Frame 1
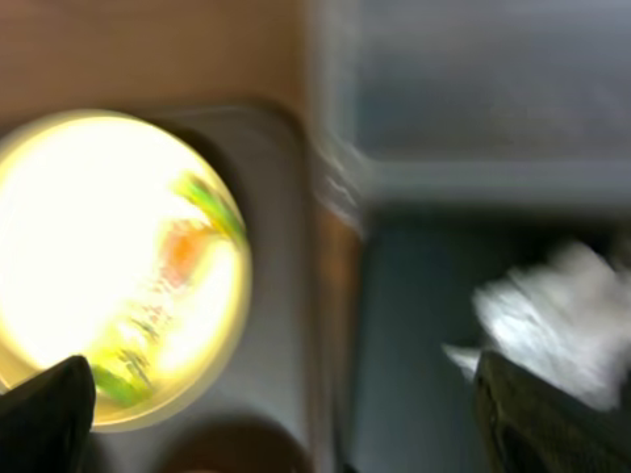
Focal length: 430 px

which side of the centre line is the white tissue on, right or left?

right

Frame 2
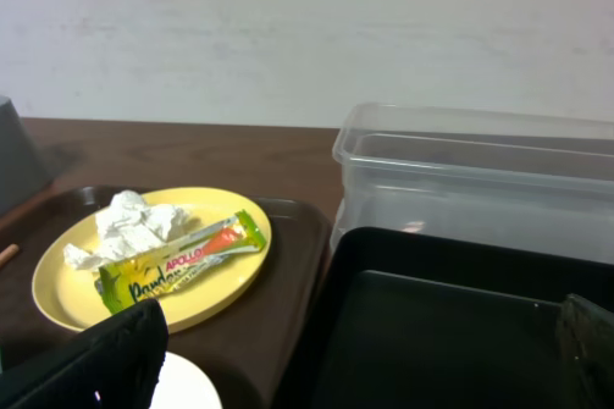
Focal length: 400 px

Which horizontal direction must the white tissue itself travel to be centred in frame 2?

right

